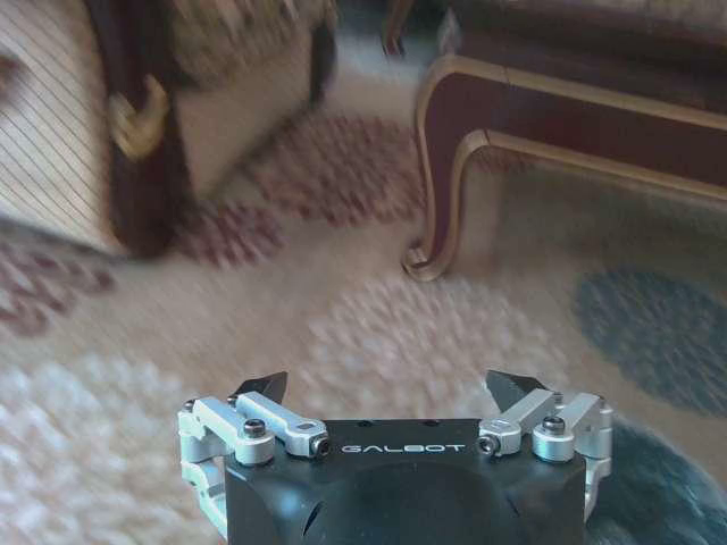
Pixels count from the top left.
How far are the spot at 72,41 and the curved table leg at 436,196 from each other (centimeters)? 56.5 cm.
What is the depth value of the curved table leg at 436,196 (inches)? 30.4 in.
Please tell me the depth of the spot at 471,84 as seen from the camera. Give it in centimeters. 63.4 cm.
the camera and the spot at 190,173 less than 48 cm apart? No.
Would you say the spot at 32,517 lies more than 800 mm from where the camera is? No.
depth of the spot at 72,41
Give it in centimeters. 57.6 cm.
